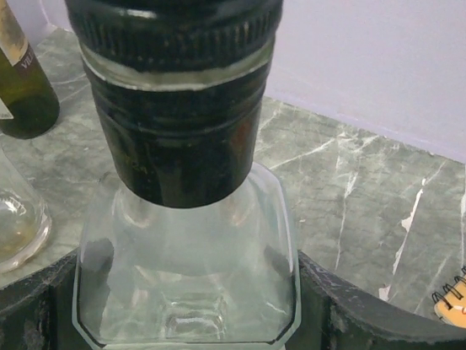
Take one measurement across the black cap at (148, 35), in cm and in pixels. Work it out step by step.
Real span ≈ 3.2 cm
Edges: (77, 35), (273, 35)
Span in the image = 273 - 77 = 196 px
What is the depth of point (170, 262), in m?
0.100
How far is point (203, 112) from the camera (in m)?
0.064
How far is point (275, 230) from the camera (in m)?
0.109
